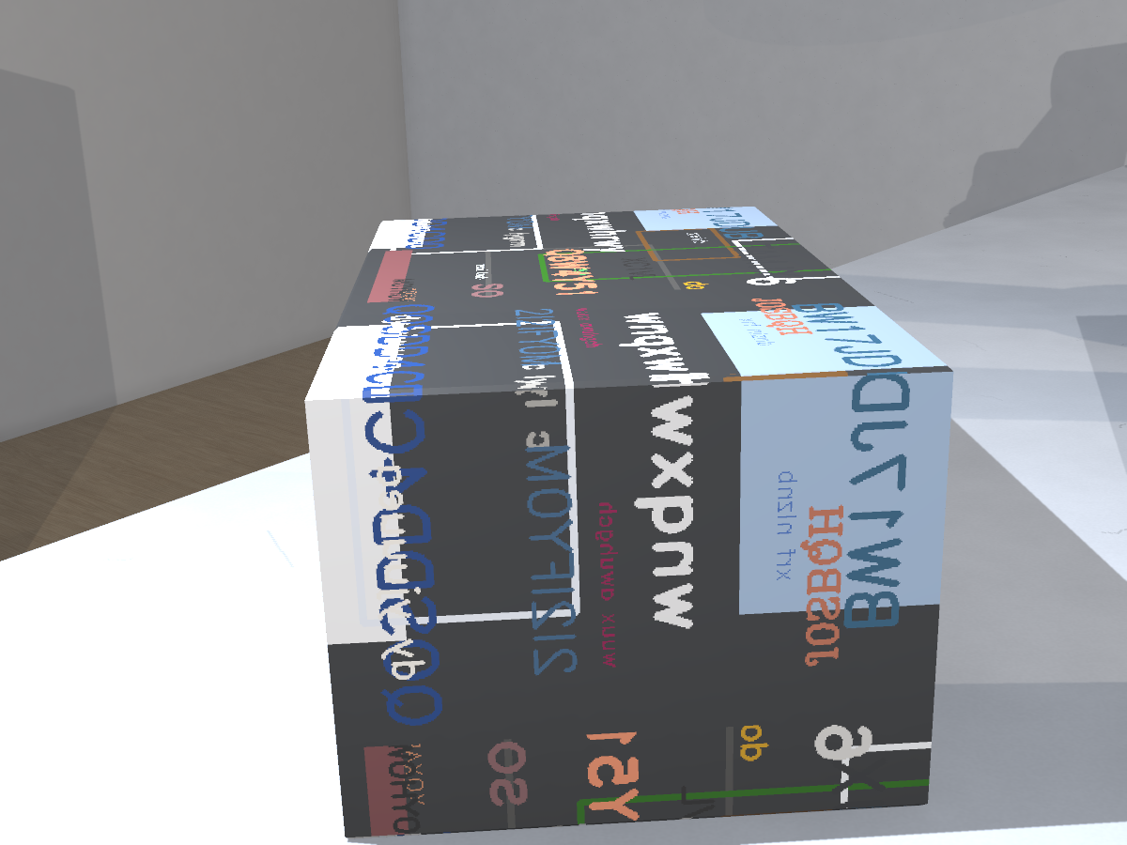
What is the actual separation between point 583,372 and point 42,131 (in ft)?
11.190

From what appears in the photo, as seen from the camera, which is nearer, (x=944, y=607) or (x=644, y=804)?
(x=644, y=804)

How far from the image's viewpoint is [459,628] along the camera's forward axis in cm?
20.7

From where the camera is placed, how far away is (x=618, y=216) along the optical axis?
333 mm

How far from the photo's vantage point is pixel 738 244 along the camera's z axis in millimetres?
293

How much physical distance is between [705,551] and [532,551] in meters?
0.026

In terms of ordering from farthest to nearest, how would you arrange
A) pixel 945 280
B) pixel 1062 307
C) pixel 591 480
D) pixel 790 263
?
pixel 945 280 > pixel 1062 307 > pixel 790 263 > pixel 591 480

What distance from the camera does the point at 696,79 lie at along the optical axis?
3.751 meters

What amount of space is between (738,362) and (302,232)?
3982 mm

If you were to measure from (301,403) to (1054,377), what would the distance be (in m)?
3.227

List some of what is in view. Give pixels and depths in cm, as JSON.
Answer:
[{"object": "box", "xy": [624, 527], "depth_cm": 20.3}]

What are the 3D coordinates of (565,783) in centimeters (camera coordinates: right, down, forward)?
(0.0, 5.7, 21.6)

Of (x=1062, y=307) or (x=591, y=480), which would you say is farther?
(x=1062, y=307)

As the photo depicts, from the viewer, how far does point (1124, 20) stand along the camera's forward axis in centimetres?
310.8

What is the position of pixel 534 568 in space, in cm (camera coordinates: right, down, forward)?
(-0.4, 2.2, 20.5)

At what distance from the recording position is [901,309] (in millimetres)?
547

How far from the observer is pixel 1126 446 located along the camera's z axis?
15.12 inches

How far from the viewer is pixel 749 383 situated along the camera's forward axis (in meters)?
0.198
